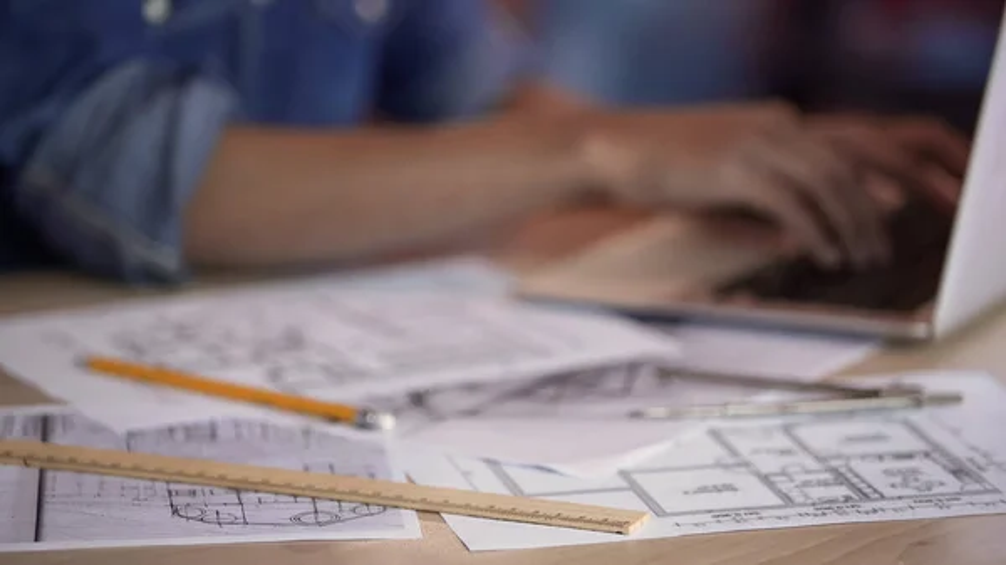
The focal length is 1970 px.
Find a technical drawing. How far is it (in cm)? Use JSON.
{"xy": [775, 473], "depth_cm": 84.8}
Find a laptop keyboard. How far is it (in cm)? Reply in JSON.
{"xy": [869, 284], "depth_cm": 109.2}
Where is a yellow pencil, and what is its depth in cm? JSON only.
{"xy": [242, 391], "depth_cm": 92.2}
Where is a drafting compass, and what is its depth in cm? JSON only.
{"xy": [797, 406], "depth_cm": 91.6}
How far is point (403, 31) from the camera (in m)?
1.538
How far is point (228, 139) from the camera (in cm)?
119.6
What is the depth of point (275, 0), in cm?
132.0
